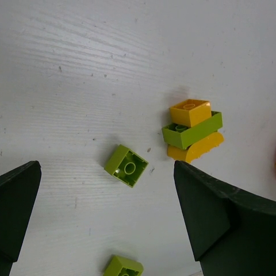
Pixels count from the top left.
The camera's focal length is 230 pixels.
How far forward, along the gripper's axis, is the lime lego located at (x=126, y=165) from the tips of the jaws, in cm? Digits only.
4.1
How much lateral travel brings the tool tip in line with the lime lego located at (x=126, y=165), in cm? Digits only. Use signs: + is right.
1.8
